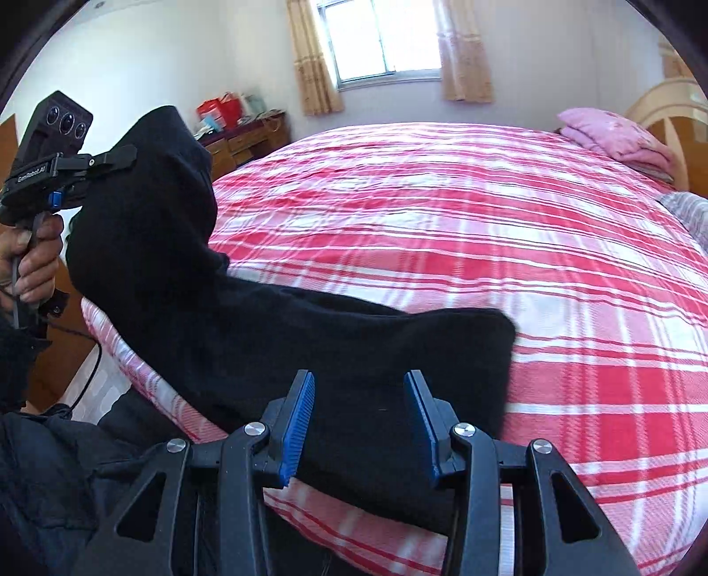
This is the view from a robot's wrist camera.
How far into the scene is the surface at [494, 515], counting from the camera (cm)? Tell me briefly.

The surface at [494, 515] sits 4.1 centimetres from the camera.

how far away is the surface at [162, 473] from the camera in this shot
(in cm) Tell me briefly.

The estimated depth of the surface at [162, 473] from the camera is 5.0 centimetres.

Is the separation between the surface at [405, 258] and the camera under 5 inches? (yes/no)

No

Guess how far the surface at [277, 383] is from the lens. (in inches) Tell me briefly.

Looking through the camera, the surface at [277, 383] is about 7.6 inches away.

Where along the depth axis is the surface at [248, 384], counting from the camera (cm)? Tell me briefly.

Seen from the camera, the surface at [248, 384] lies at a depth of 19.9 centimetres.

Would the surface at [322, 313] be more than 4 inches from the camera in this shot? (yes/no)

Yes

